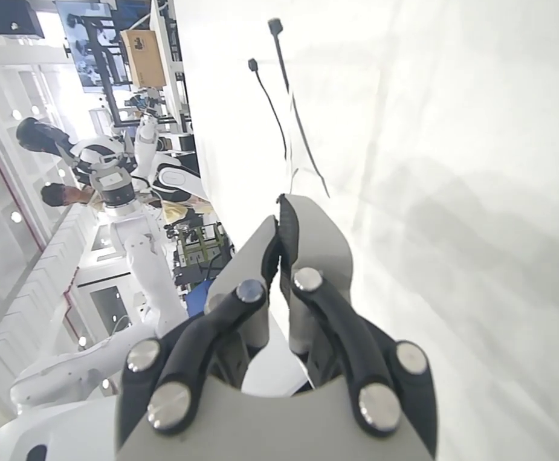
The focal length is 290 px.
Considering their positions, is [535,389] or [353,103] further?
[353,103]

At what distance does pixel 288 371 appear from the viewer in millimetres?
535

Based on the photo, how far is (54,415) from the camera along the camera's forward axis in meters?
0.484

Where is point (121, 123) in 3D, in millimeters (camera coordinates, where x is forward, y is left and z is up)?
(2294, 1323, 918)

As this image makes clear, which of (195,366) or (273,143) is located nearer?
(195,366)

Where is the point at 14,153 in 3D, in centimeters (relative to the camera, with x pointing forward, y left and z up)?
(464.6, 450.0, 133.3)

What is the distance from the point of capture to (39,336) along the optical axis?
180.03 inches

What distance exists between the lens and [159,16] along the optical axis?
1.293 m

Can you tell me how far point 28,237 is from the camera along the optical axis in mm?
4892

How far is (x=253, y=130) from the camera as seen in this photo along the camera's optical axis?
0.280 meters

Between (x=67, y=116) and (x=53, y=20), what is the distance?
147.7 cm

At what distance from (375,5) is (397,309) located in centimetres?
13.8

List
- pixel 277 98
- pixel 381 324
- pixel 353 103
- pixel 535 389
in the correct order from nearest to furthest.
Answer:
pixel 535 389
pixel 353 103
pixel 381 324
pixel 277 98

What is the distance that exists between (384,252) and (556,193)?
7.4 centimetres

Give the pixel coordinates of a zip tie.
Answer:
[275, 25]

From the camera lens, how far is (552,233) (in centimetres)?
7.4

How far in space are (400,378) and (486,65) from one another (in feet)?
0.299

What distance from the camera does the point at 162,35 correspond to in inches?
53.26
